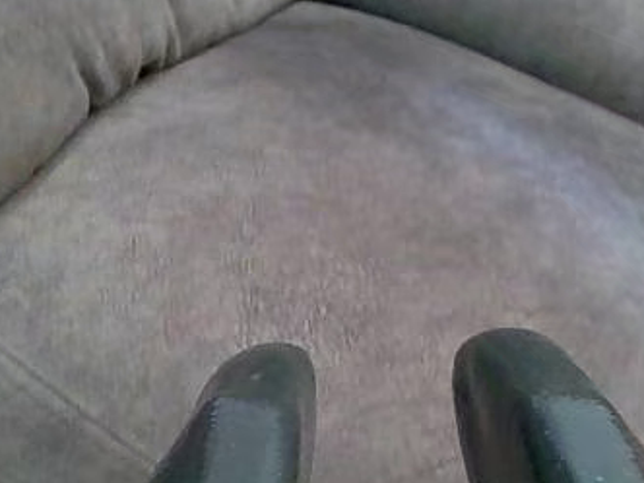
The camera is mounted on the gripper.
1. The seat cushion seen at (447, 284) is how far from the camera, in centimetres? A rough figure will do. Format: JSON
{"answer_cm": 34}
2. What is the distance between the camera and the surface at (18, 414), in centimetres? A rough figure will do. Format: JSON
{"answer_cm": 29}
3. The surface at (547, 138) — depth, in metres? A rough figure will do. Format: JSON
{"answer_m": 0.50}
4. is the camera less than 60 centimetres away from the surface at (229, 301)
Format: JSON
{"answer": true}
